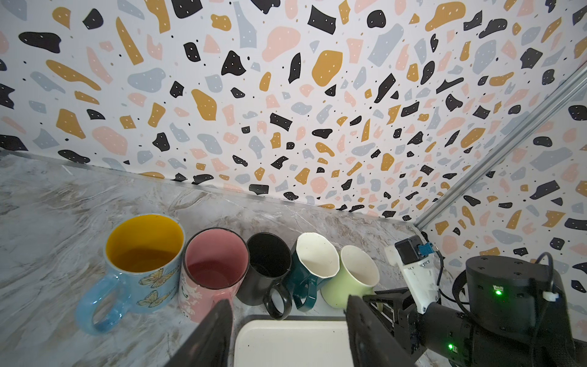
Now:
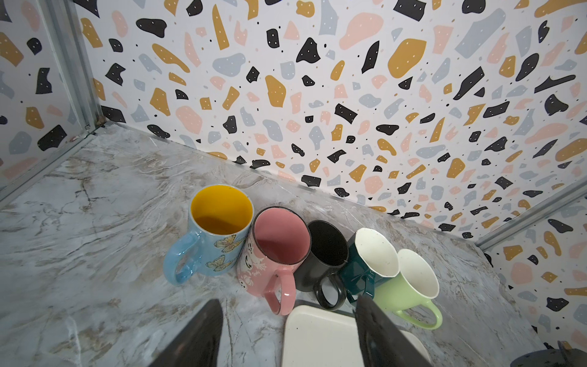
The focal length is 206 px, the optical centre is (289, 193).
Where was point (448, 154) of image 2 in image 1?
[378, 150]
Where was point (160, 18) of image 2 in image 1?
[51, 31]
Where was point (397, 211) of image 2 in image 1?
[344, 206]
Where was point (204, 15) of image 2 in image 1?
[106, 28]
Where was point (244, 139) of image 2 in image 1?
[180, 156]
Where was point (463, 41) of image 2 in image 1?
[373, 52]
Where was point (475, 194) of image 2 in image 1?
[406, 182]
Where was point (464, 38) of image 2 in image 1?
[373, 50]
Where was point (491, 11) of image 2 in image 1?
[391, 25]
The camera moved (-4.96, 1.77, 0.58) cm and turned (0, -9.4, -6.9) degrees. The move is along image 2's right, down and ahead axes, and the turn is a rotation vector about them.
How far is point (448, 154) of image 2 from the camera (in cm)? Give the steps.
Same point in image 1: (378, 150)
Lens distortion: small
Corrected for the turn = (378, 150) rotated by (0, 9.4, 6.9) degrees = (427, 160)
Disparity in x = 427 − 448 = -21 px
Pixels from centre = 427 − 289 = 138 px
Depth = (focal length × move right − pixels from centre × move ahead) ÷ disparity = (206 × (-4.96) − 138 × 0.58) ÷ (-21) = (-1021.76 − 80.04) ÷ (-21) = -1101.8 ÷ (-21) = 52.5 cm
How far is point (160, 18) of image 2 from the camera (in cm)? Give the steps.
Same point in image 1: (51, 31)
Lens distortion: small, but non-square pixels can throw off triangulation
Estimated depth ≈ 35.4 cm
